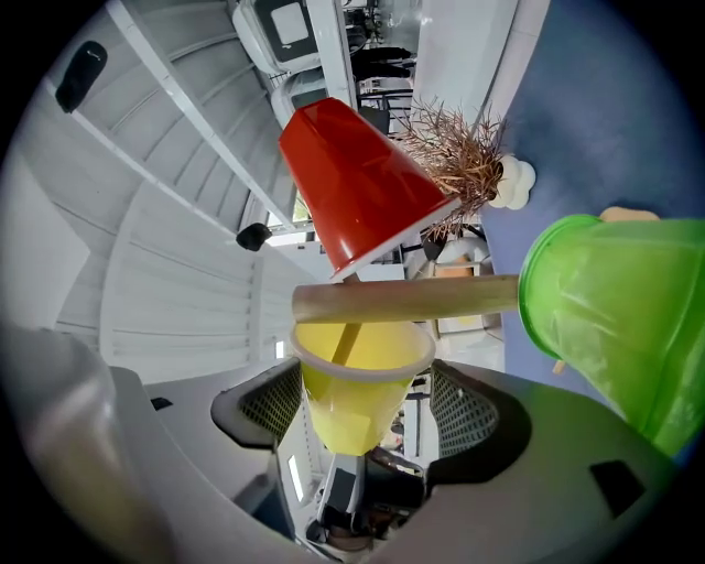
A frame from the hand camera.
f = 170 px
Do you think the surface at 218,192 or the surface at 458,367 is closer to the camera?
surface at 458,367

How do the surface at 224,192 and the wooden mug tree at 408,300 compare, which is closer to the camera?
wooden mug tree at 408,300

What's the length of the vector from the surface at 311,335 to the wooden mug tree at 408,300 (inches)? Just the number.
2.6

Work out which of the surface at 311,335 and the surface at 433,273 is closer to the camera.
surface at 311,335

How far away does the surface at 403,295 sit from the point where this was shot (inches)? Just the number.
2.8

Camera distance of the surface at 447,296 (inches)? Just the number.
2.8

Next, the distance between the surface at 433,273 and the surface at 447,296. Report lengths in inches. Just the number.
30.3

